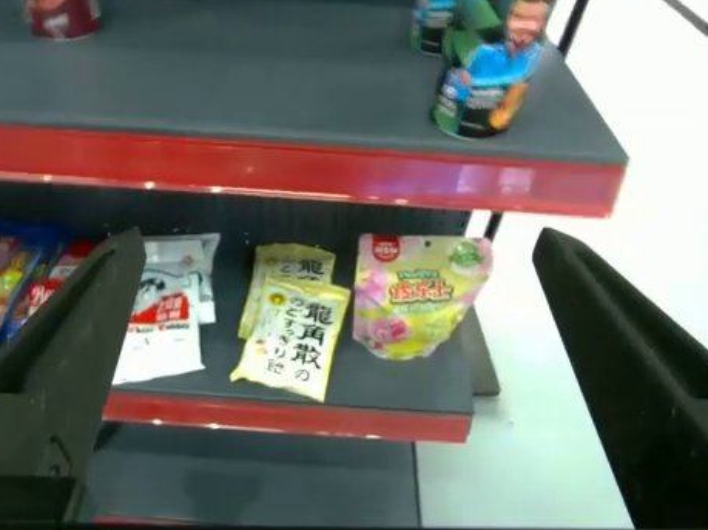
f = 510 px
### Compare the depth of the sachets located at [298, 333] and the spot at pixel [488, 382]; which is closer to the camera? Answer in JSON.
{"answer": "sachets located at [298, 333]"}

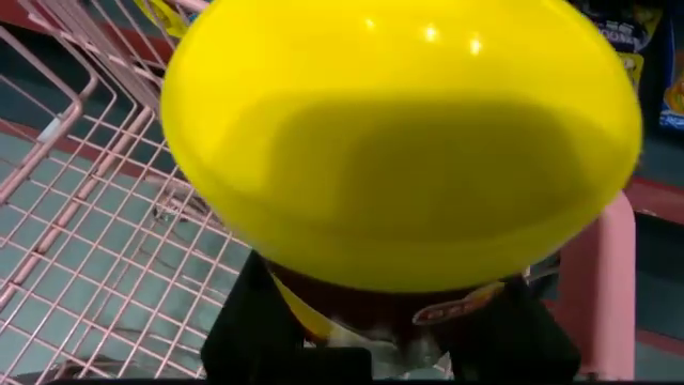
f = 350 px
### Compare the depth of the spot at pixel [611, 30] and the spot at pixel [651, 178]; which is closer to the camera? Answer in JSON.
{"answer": "spot at pixel [651, 178]"}

